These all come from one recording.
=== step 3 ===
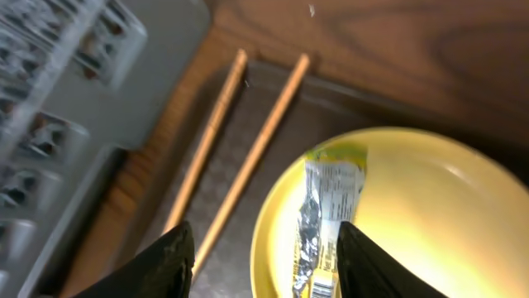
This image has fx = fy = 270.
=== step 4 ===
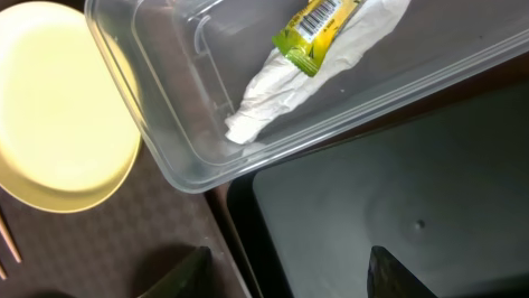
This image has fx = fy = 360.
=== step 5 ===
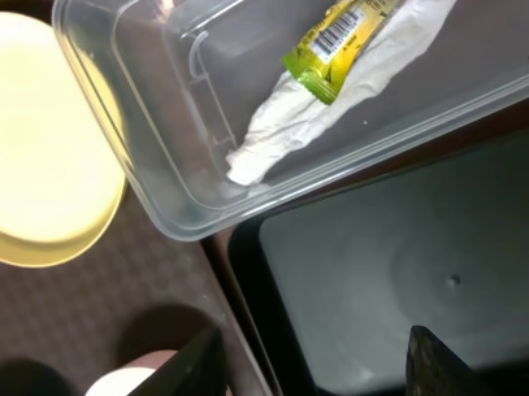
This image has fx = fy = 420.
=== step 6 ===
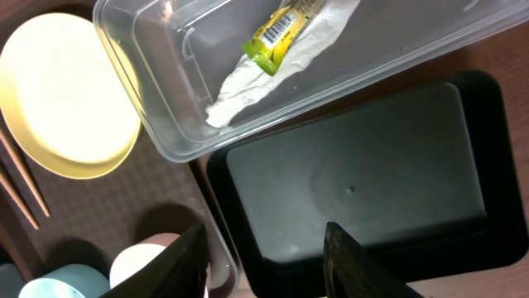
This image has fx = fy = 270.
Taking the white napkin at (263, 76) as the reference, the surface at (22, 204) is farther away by 10.3 cm.
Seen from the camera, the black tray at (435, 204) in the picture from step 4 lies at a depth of 28.1 cm.
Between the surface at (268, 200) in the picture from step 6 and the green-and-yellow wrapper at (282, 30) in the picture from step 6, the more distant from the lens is the surface at (268, 200) in the picture from step 6.
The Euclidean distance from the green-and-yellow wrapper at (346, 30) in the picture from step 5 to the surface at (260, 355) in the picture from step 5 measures 24.2 cm.
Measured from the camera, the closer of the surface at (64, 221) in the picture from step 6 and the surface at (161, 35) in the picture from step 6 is the surface at (161, 35) in the picture from step 6.
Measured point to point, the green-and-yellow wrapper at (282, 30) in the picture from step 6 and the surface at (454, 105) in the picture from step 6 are 18.2 cm apart.
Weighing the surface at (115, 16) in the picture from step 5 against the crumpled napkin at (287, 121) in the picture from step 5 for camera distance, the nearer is the surface at (115, 16) in the picture from step 5.
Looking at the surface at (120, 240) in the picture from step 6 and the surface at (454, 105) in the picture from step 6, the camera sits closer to the surface at (454, 105) in the picture from step 6.
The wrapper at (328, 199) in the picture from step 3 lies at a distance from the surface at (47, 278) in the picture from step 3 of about 25.4 cm.
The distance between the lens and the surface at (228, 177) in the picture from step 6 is 31.3 cm.
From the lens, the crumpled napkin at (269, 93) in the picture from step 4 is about 27.5 cm away.
